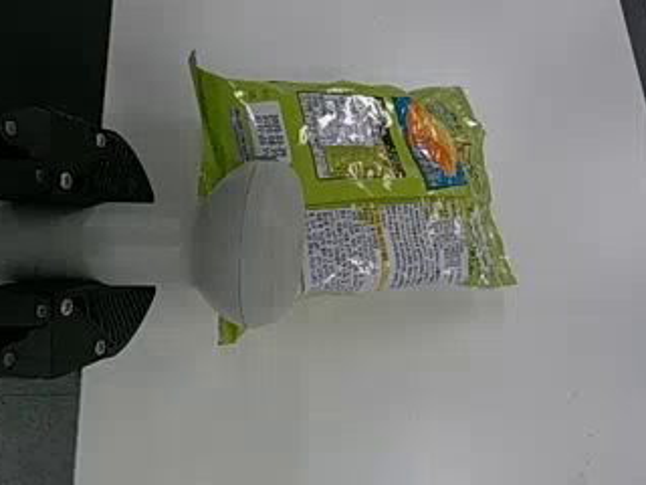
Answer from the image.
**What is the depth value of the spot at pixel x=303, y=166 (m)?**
approx. 0.260 m

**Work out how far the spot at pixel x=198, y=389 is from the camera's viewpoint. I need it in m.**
approx. 0.255 m

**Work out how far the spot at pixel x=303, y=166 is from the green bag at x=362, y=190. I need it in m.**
approx. 0.040 m

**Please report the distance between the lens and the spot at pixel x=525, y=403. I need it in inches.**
approx. 14.2 in

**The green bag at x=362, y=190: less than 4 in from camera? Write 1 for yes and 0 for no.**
0

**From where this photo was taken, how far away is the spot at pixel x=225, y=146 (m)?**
approx. 0.254 m

